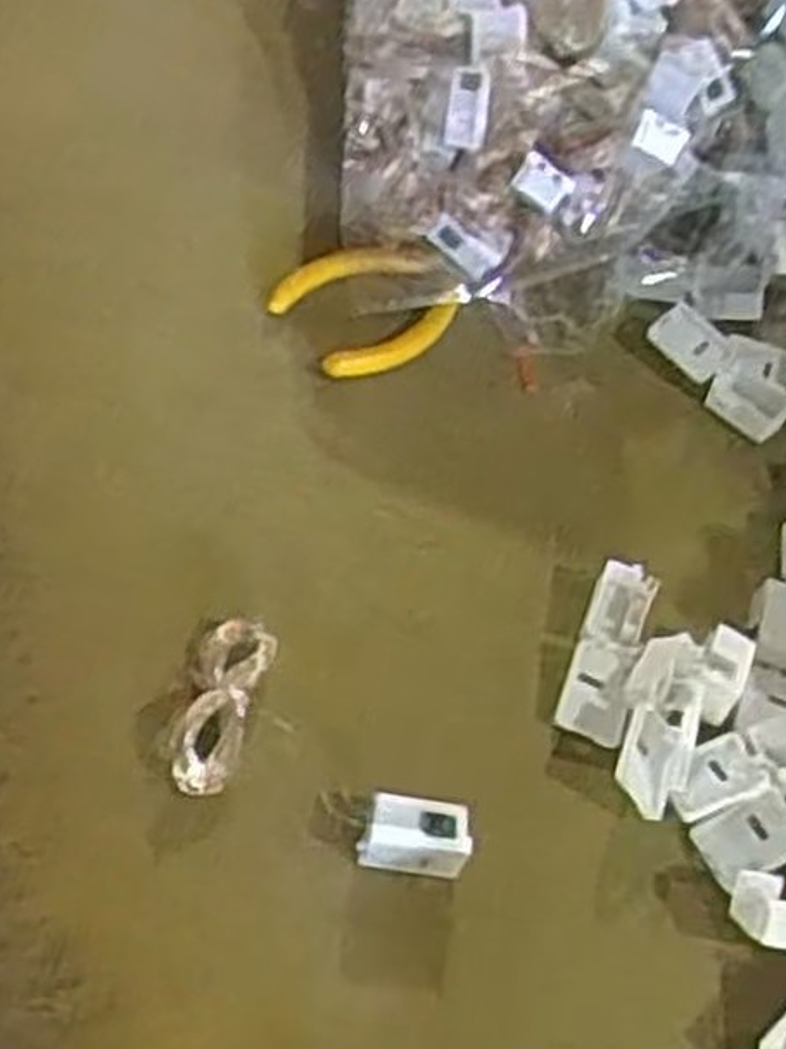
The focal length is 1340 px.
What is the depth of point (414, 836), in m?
0.33
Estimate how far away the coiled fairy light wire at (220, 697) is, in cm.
35.9
